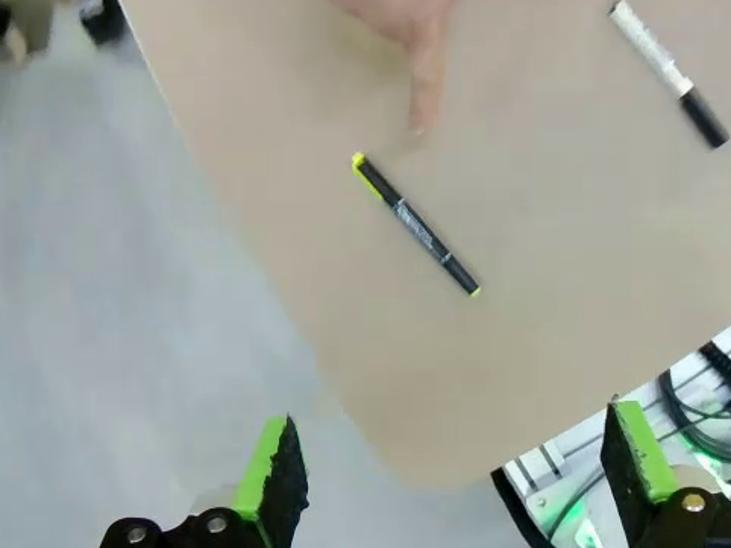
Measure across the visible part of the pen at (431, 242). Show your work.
Real span: about 13.4 cm
Opposite edges: (353, 157), (478, 294)
Span in pixels = sqrt((478 - 353)^2 + (294 - 157)^2) = 185 px
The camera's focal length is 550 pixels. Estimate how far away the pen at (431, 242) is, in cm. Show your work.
Distance = focal length * real span / span in pixels = 550 * 13.4 / 185 = 39.8 cm
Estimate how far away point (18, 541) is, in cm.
141.5
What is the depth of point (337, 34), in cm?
39.4
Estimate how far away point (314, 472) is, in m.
1.353
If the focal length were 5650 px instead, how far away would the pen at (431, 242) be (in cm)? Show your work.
Distance = focal length * real span / span in pixels = 5650 * 13.4 / 185 = 409.2 cm
